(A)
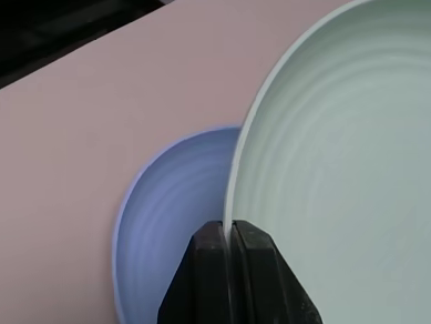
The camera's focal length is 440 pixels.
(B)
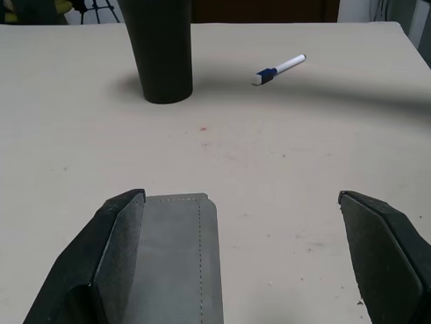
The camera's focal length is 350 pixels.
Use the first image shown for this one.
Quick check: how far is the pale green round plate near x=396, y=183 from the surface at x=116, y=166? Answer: 147 millimetres or so.
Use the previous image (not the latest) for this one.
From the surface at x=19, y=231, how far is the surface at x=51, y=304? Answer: 40 millimetres or so.
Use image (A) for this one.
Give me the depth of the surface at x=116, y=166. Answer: It's 249 millimetres away.
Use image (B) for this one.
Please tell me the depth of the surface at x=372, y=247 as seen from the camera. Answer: Around 96 millimetres.
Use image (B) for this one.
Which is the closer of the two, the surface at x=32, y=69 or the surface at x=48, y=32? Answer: The surface at x=32, y=69 is nearer the lens.
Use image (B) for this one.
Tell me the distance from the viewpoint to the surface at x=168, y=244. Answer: Roughly 193 millimetres from the viewpoint.
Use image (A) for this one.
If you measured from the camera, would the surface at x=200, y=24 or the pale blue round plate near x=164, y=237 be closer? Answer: The pale blue round plate near x=164, y=237 is nearer.
